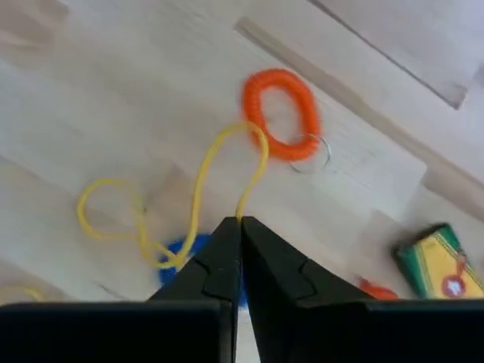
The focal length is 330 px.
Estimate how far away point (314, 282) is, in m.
0.065
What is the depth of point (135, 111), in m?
0.185
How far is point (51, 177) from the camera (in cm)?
17.8
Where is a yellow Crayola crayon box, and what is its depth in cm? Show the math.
Position in the image: (431, 257)
Edge pixels: (412, 285), (466, 257)
Size in pixels = sqrt((466 - 412)^2 + (285 - 257)^2) = 61 px
Real size: about 3.7 cm
Depth = focal length * real size / size in pixels = 330 * 3.7 / 61 = 20.0 cm
